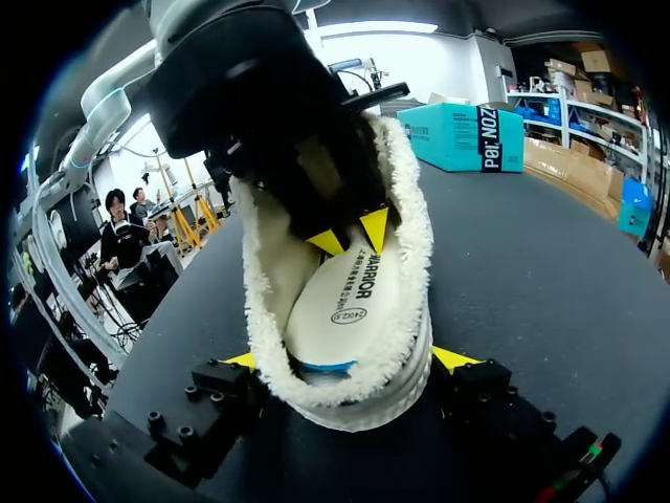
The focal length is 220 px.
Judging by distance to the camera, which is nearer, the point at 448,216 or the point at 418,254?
the point at 418,254

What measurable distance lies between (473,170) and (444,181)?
0.389 ft

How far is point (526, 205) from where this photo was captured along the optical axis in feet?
0.758

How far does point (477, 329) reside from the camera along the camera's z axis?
0.365ft

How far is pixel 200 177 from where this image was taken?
274.7cm

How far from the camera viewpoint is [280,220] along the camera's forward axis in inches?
4.95

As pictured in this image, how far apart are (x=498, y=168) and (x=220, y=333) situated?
559 mm

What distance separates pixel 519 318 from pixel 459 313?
0.044m

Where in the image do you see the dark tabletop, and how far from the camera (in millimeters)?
(523,284), 128 millimeters

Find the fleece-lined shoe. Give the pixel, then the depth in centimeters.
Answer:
(408,246), 7.8 centimeters

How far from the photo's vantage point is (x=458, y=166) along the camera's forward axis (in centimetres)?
37.5

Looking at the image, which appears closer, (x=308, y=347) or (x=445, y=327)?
(x=308, y=347)

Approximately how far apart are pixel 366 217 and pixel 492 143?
1.388 ft

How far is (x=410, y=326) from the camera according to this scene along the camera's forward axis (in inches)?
2.48

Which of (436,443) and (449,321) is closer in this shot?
(436,443)

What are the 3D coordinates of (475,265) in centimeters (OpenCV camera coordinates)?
(10.2, -0.1, 15.6)

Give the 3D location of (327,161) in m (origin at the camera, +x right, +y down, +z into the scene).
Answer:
(-0.014, -0.067, 0.128)

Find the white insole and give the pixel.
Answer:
[345,299]

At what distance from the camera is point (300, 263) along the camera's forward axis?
0.433 ft

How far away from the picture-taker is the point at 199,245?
265.6cm

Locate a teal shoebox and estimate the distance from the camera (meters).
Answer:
(461,137), 0.337 meters
